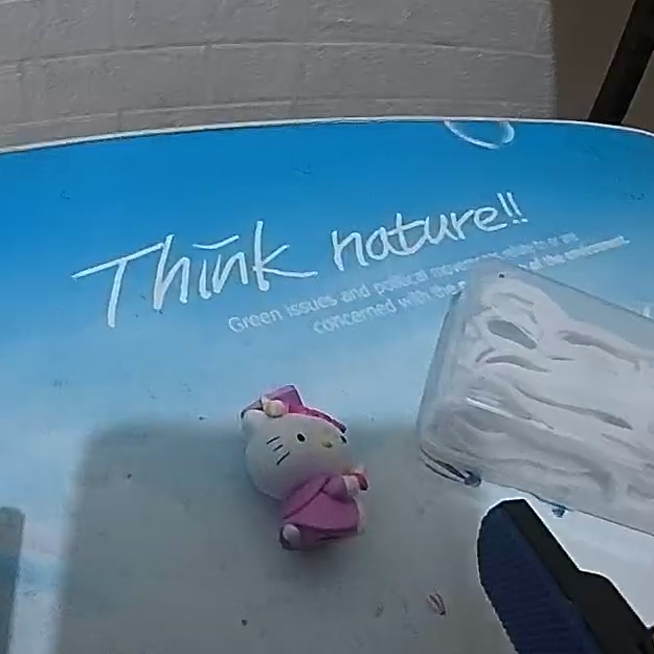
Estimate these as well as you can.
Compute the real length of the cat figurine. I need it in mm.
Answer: 34 millimetres
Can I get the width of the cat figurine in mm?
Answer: 20 millimetres
